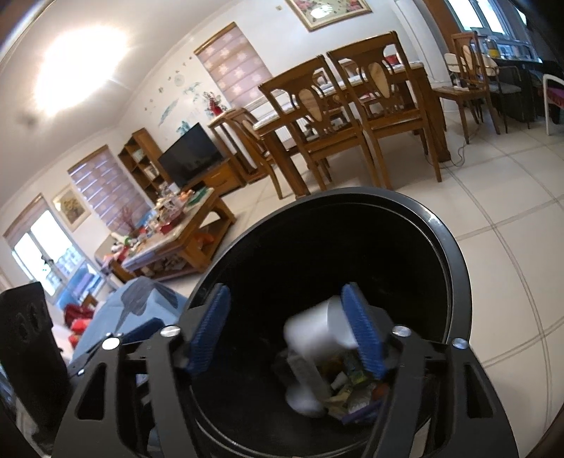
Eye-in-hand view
Point to the low cluttered coffee table, then give the depth in metres.
x=172, y=235, 1.7 m

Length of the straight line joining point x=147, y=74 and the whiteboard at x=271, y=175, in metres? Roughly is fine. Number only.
No whiteboard in this image

